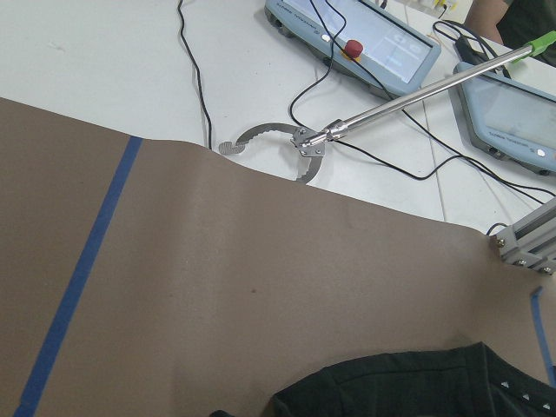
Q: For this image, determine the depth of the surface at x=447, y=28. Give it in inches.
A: 36.4in
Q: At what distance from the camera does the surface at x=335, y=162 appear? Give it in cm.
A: 56.8cm
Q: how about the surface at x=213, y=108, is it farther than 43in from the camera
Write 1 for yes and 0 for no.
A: 0
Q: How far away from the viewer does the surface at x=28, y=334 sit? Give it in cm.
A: 24.4cm
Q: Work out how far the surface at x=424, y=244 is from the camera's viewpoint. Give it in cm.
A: 38.8cm
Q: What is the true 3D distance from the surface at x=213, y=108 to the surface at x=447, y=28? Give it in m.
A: 0.669m
